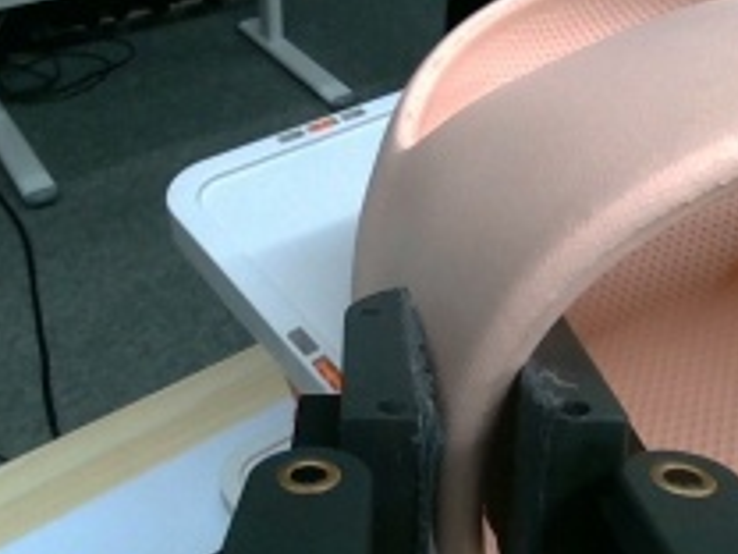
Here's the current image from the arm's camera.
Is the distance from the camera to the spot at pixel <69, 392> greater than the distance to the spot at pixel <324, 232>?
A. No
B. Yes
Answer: B
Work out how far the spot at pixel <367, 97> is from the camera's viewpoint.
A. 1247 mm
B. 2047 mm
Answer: B
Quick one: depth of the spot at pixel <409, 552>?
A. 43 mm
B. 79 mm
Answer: B
